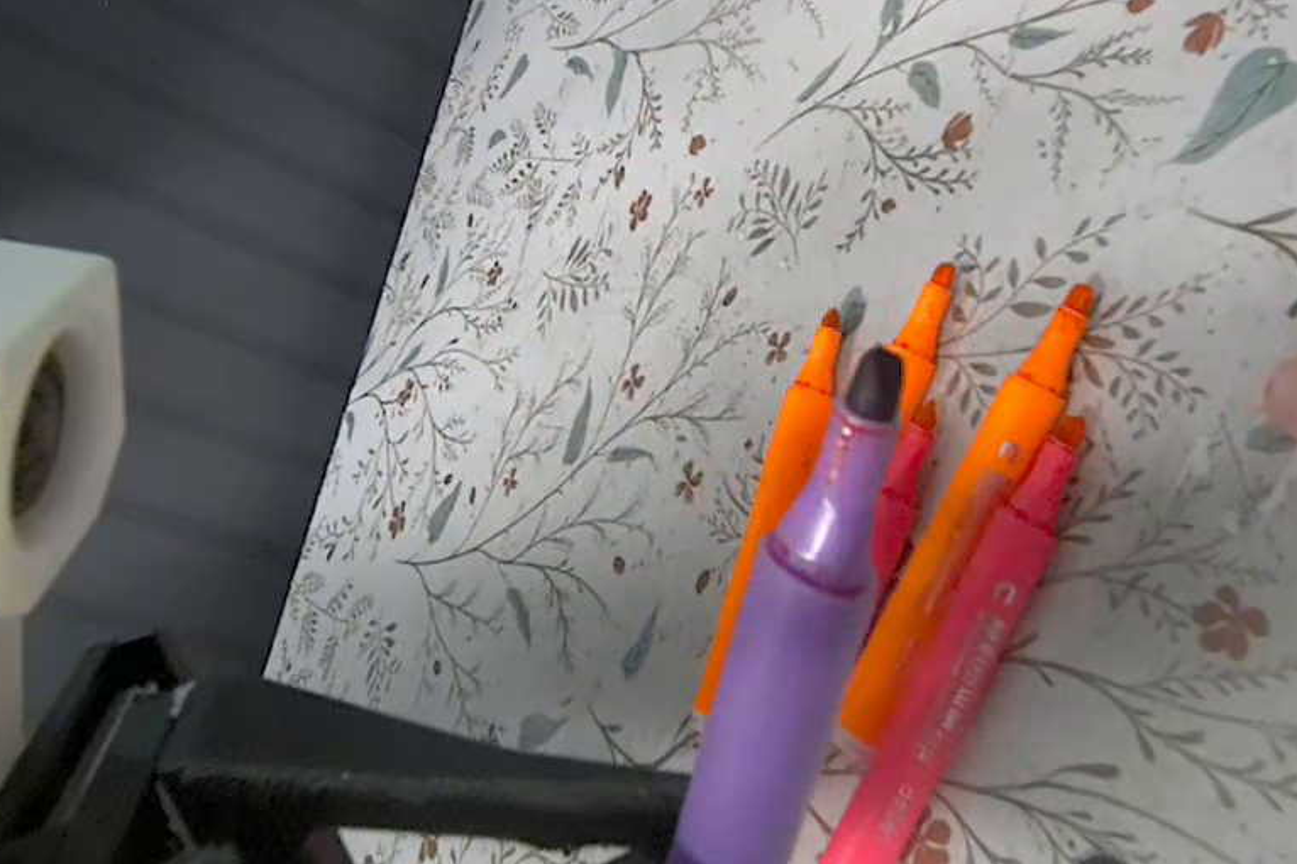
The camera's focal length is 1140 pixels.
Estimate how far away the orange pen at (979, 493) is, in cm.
26.5
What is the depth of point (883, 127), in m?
0.377
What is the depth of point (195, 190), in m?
0.716
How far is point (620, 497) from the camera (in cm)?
42.3
